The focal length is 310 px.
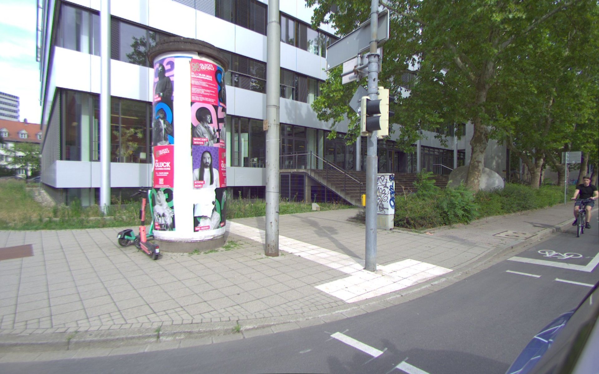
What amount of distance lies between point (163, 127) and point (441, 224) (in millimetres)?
8306

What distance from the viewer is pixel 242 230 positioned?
8392 millimetres

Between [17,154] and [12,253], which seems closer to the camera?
[12,253]

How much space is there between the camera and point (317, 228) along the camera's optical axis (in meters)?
8.89

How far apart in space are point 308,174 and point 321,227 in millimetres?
9434

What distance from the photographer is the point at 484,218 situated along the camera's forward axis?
11.4 m

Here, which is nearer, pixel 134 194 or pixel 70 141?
pixel 134 194

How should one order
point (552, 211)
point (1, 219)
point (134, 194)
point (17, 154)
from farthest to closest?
point (17, 154)
point (552, 211)
point (1, 219)
point (134, 194)

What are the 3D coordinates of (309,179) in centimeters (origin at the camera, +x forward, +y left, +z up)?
(1853, -87, 21)

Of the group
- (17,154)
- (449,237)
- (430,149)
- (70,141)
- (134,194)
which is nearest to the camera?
(134,194)

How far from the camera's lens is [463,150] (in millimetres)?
41706

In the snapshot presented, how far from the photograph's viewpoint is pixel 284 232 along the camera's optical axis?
8180mm

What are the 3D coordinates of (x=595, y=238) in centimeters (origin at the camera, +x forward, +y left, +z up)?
(879, -852, -151)

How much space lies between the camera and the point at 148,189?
20.0 ft

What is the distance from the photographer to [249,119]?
2371 centimetres

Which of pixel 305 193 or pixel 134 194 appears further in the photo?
pixel 305 193

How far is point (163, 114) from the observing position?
6.11 meters

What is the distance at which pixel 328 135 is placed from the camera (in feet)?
37.6

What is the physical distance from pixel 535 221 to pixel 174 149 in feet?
41.8

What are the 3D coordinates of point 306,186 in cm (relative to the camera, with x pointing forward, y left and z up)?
(1855, -64, -17)

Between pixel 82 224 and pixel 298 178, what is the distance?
51.4 ft

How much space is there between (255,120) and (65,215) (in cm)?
1599

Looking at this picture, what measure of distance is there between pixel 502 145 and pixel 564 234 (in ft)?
106
